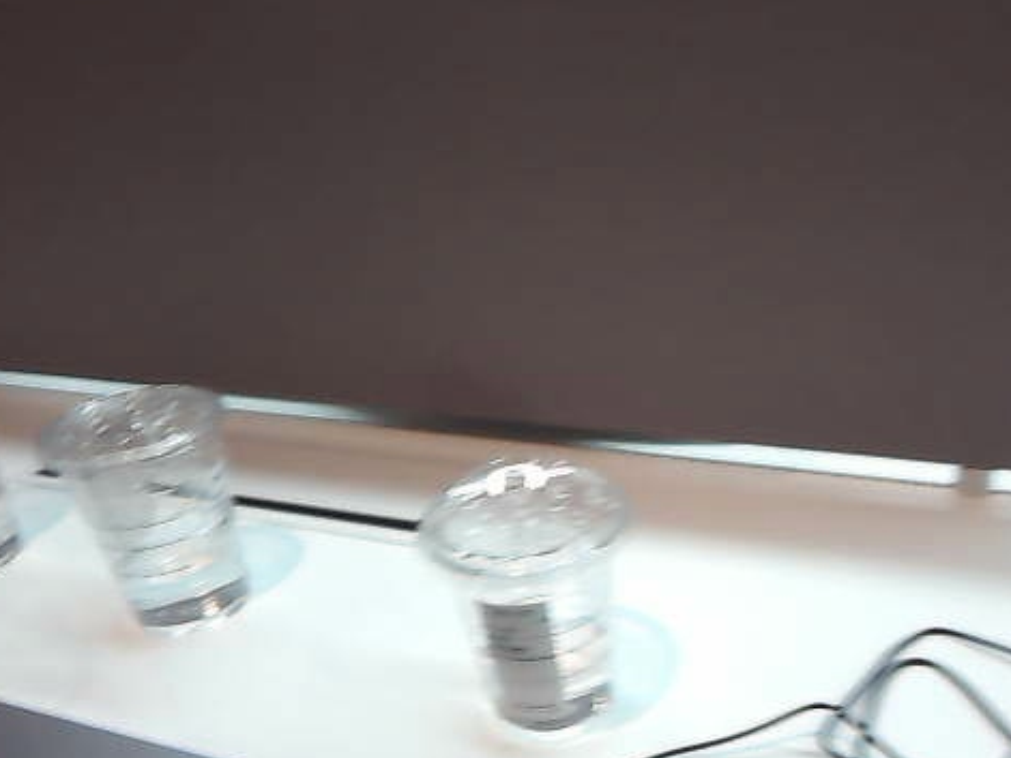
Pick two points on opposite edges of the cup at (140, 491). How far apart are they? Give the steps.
Actual size ≈ 13.9 cm
Opposite edges: (125, 392), (163, 632)
Size in pixels = √((163 - 125)² + (632 - 392)²) = 243 px
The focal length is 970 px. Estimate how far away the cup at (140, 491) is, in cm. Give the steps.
Distance from the camera = focal length × actual size / size in pixels = 970 × 13.9 / 243 = 55.5 cm
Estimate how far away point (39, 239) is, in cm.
82.7
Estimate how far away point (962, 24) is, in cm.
49.0
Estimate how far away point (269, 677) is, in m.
0.523
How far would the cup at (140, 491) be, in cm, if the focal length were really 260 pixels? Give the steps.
Distance from the camera = focal length × actual size / size in pixels = 260 × 13.9 / 243 = 14.9 cm
